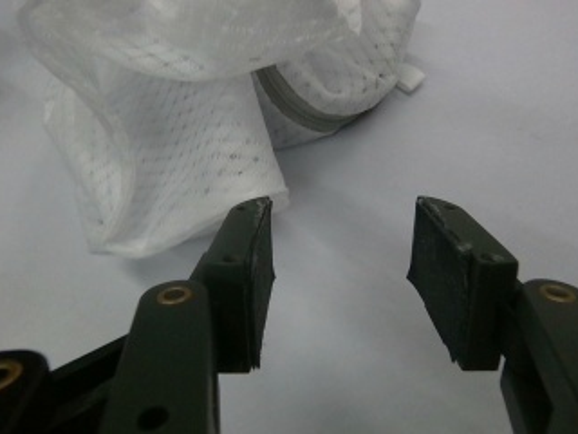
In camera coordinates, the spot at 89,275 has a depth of 174 millimetres.
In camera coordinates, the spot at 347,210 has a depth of 156 millimetres.
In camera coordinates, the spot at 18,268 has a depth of 187 millimetres.
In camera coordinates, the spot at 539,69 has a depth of 163 millimetres.
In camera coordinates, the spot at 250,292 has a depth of 76 millimetres.
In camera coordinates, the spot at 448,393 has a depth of 115 millimetres.
